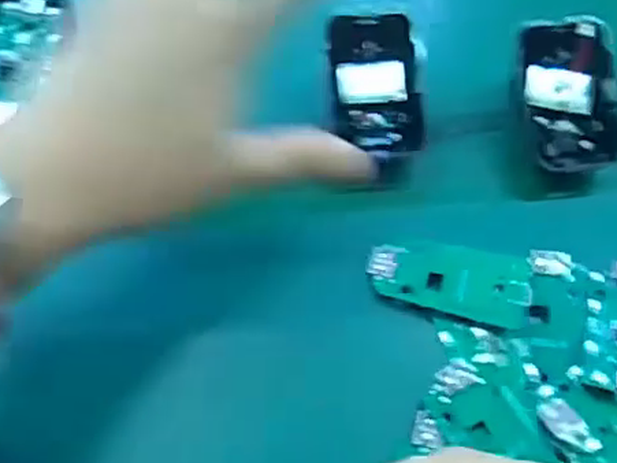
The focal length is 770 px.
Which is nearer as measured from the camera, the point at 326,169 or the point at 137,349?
the point at 326,169

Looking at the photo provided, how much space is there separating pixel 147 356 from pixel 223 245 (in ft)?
0.209

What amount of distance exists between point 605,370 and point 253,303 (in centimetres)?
16.3

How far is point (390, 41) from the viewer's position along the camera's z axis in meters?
0.350

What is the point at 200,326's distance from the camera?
36.4 cm

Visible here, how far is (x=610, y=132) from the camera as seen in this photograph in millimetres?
341

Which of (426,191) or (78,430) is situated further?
(426,191)

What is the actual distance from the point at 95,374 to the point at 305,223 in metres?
0.122

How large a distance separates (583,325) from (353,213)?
129mm

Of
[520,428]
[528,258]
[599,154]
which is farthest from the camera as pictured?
[599,154]

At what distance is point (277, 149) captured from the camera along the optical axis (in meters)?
0.286

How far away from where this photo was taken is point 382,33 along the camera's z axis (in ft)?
1.143

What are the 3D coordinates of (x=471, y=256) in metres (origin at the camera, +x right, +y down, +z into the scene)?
(0.067, 0.010, 0.315)

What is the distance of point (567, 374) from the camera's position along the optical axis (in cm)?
29.2

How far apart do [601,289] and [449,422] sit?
87 mm

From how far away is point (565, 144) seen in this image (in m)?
0.353

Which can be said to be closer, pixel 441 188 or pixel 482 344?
pixel 482 344

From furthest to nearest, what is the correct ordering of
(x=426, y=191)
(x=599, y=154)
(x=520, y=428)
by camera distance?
(x=426, y=191) → (x=599, y=154) → (x=520, y=428)

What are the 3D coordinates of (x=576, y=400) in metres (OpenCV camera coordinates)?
(0.100, 0.063, 0.284)

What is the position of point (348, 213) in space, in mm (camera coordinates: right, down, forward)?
(20, -9, 386)

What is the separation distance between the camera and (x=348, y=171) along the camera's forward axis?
294 millimetres

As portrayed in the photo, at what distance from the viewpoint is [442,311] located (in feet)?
1.017
